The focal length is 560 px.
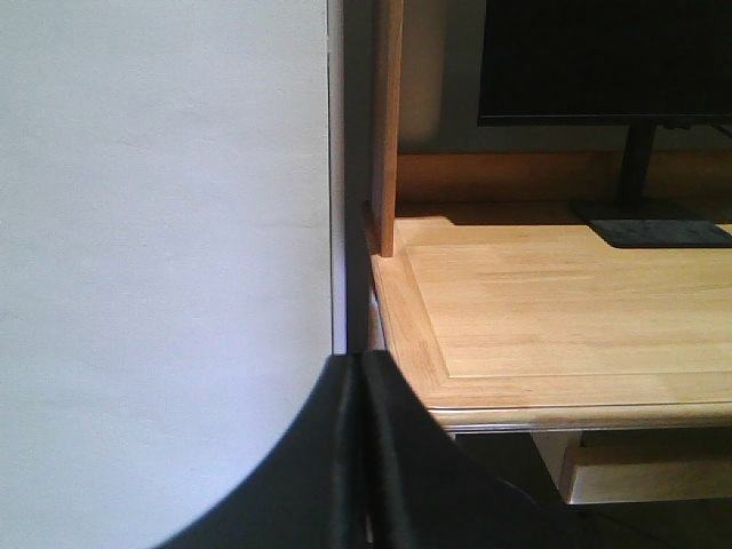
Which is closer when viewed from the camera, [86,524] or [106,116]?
[106,116]

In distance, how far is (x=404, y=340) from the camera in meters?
0.55

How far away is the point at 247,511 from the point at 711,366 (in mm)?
564

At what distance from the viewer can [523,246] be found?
0.76 meters

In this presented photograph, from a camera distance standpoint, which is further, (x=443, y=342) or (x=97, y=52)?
(x=97, y=52)

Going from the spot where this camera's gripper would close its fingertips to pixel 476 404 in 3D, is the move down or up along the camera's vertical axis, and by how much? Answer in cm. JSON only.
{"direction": "down", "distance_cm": 9.7}

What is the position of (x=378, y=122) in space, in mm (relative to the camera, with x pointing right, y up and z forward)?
(31, 156, 699)

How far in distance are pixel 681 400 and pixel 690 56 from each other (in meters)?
0.47

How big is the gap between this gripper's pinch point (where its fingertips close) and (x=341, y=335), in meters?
0.68

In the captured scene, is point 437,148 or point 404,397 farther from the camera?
point 437,148

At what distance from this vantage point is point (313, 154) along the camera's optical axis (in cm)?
68.0

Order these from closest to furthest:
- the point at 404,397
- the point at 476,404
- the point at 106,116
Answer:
the point at 404,397
the point at 476,404
the point at 106,116

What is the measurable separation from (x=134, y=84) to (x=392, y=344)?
0.41 m

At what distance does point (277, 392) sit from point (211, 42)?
1.560 ft

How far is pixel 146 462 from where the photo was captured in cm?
85.2

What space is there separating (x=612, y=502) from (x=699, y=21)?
0.57 metres

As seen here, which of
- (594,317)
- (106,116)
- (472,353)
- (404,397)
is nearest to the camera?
(404,397)

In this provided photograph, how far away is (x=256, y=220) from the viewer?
0.71 m

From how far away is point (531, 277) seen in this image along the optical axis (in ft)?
2.21

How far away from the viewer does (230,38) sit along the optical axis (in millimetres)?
625

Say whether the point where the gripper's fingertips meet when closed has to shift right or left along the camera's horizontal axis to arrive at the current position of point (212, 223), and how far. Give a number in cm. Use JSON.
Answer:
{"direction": "left", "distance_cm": 17.7}

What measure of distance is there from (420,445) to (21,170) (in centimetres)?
72.5

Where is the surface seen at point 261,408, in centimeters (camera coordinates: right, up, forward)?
(-13.3, -23.2, 82.3)

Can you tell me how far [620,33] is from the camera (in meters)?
0.70

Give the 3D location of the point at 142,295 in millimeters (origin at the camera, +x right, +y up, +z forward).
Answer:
(-277, -62, 746)

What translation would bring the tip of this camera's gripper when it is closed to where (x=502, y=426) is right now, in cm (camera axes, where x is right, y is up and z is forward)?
(12.0, -11.2, 33.6)

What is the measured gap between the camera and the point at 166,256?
28.59 inches
